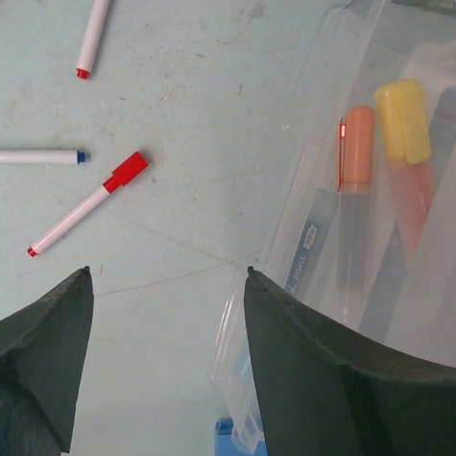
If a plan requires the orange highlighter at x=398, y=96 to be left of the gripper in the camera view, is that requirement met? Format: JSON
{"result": "no"}
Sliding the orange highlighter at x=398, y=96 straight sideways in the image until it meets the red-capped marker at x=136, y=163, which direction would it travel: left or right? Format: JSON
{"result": "left"}
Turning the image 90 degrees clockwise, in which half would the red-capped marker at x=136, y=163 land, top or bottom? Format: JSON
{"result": "top"}
